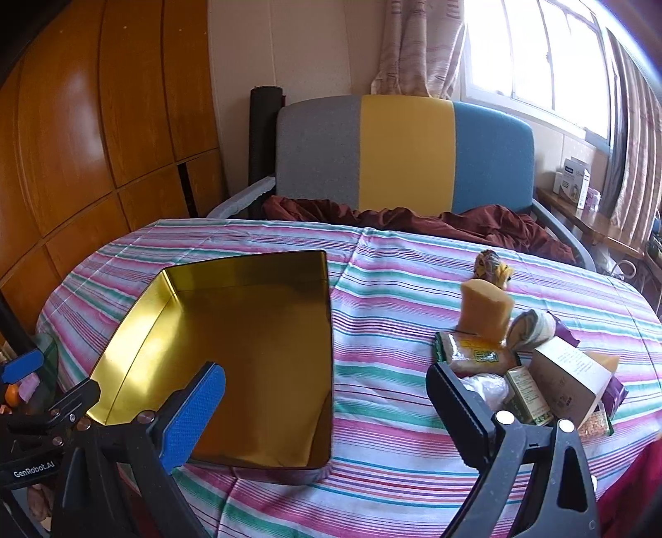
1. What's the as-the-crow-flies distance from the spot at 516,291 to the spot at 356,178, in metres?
approx. 0.784 meters
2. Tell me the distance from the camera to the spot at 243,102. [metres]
approx. 1.099 meters
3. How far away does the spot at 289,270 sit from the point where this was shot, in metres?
approx. 0.374 meters
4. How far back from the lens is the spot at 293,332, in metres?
approx. 0.307 meters
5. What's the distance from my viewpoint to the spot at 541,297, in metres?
approx. 0.326 meters
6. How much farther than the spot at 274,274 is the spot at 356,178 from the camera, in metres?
approx. 0.574 meters
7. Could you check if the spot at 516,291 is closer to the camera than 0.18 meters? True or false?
false
